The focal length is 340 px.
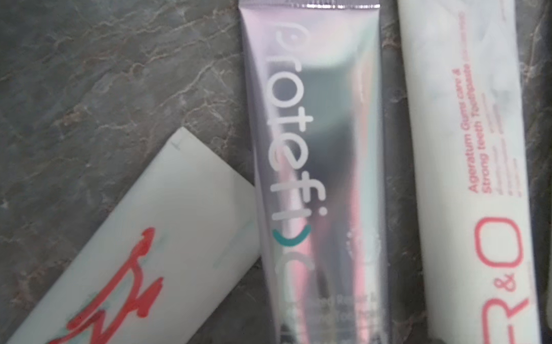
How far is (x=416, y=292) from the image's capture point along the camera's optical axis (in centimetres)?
11.6

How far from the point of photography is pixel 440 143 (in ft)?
0.347

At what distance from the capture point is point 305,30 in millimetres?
116

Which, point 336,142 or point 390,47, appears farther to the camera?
point 390,47

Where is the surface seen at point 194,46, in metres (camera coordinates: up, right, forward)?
(0.043, -0.028, 0.129)

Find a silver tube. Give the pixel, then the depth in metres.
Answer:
(319, 196), 0.101 metres

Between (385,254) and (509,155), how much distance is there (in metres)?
0.051

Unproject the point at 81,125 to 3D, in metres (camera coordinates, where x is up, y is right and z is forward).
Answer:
(0.015, -0.065, 0.126)

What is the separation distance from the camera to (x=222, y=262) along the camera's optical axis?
11.7cm

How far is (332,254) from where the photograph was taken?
0.097m

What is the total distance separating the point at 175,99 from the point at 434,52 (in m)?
0.093

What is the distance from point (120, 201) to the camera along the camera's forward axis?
11.7 centimetres

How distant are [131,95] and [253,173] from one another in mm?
50

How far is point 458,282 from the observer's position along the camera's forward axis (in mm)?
93

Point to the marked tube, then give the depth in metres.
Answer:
(118,281), 0.109 metres

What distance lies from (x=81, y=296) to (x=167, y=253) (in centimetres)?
2.6

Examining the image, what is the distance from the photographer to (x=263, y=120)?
11.0cm
